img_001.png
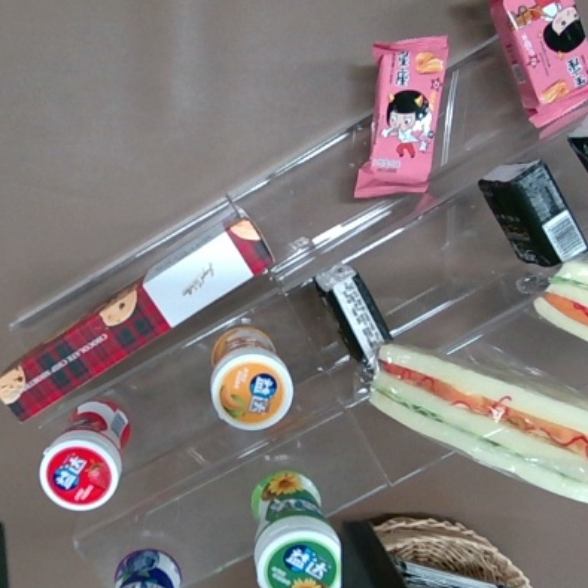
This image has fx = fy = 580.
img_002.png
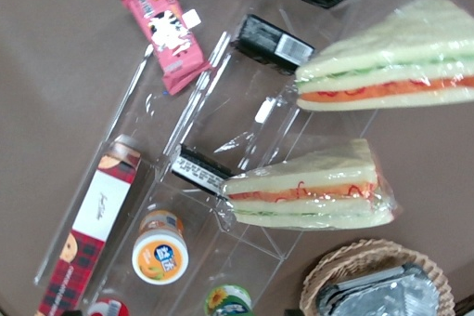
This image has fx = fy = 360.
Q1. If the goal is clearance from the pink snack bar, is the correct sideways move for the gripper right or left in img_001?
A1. Left

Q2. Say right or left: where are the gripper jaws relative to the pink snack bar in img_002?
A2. Right

